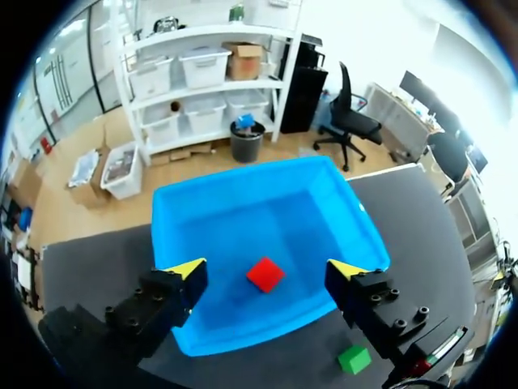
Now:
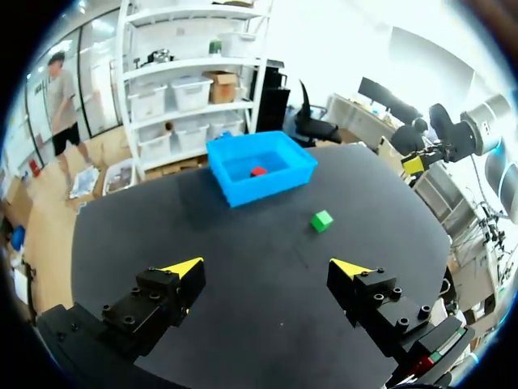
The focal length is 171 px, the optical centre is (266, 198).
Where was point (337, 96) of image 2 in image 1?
[377, 86]
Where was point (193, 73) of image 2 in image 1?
[211, 44]
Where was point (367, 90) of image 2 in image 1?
[410, 86]
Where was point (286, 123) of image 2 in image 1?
[320, 110]
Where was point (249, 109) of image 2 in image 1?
[277, 90]
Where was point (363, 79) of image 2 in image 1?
[407, 72]
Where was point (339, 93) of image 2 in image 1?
[379, 84]
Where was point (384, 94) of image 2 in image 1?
[428, 94]
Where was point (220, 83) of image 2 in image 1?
[241, 55]
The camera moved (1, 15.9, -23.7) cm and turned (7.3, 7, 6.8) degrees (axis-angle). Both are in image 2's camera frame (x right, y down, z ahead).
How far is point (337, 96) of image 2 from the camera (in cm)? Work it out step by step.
Same point in image 1: (377, 86)
Lens distortion: too large to triangulate
Estimated depth ≈ 210.5 cm
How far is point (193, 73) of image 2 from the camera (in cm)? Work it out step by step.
Same point in image 1: (211, 44)
Lens distortion: too large to triangulate
Estimated depth ≈ 118.8 cm
